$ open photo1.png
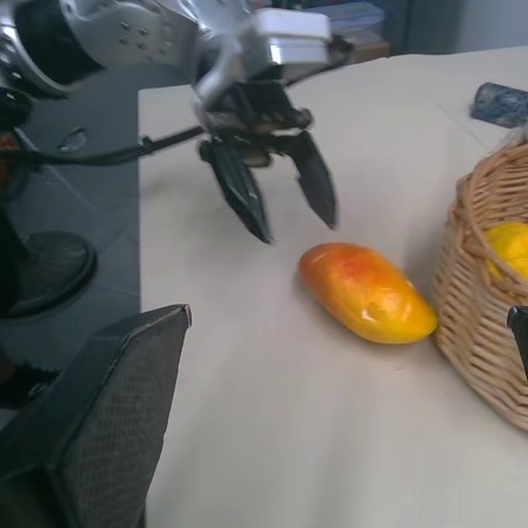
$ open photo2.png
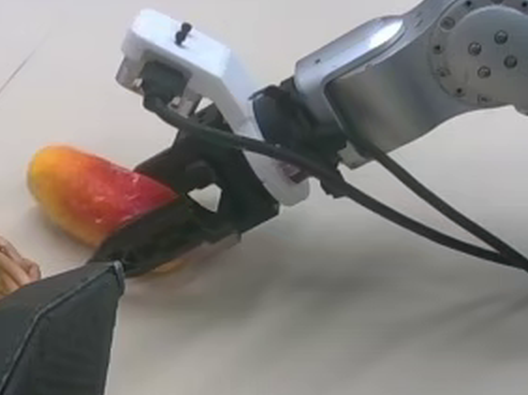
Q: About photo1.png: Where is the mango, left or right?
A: right
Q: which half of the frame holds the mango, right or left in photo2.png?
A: left
